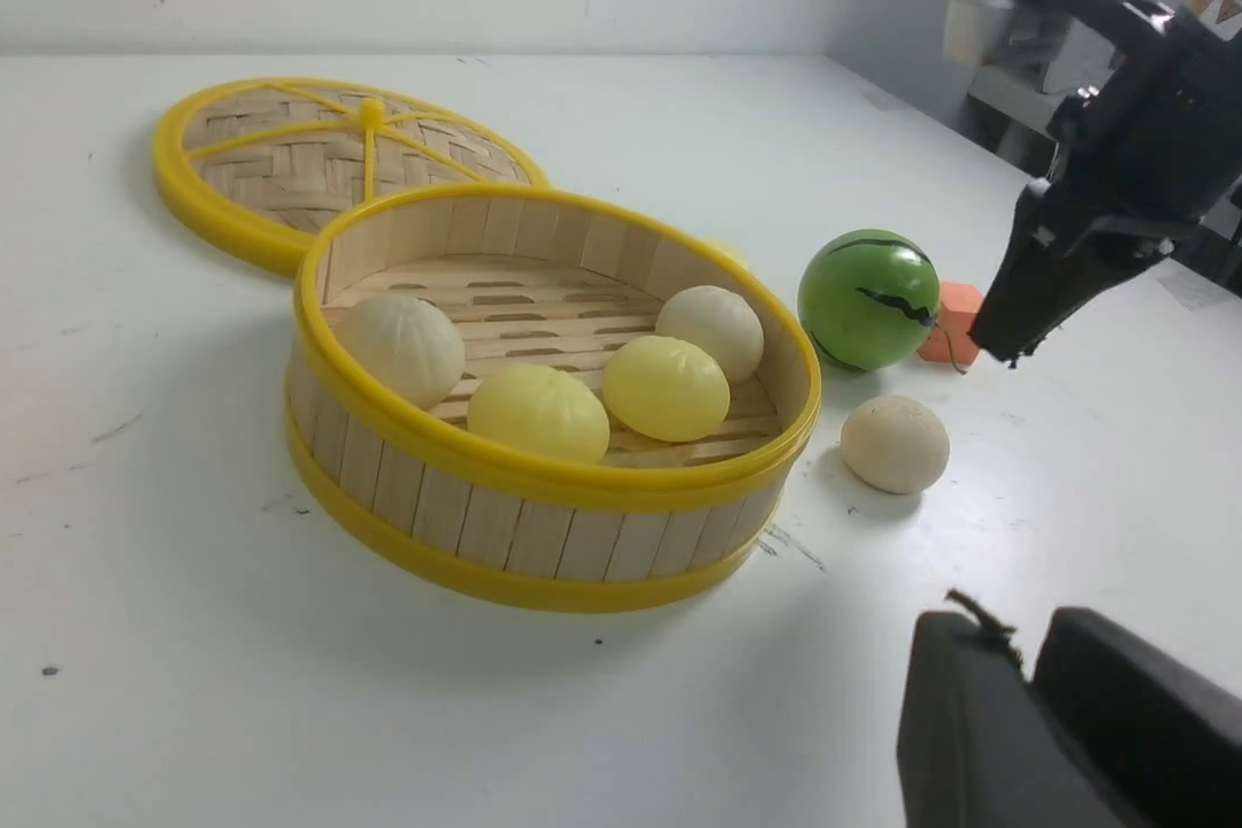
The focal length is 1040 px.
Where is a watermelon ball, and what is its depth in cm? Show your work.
Location: (866, 301)
Endpoints: (834, 237), (905, 359)
Size in pixels = sqrt((905 - 834)^2 + (359 - 237)^2) = 141 px
True size: about 7.6 cm
Depth = focal length * true size / size in pixels = 1040 * 7.6 / 141 = 56.1 cm
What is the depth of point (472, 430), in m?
0.392
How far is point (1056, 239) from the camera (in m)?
0.385
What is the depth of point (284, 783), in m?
0.306
